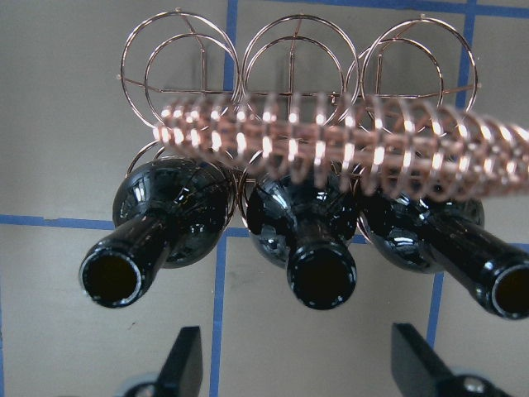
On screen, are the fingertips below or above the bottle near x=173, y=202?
below
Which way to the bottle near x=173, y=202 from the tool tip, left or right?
left
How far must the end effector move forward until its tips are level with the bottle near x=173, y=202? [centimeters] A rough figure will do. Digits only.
6
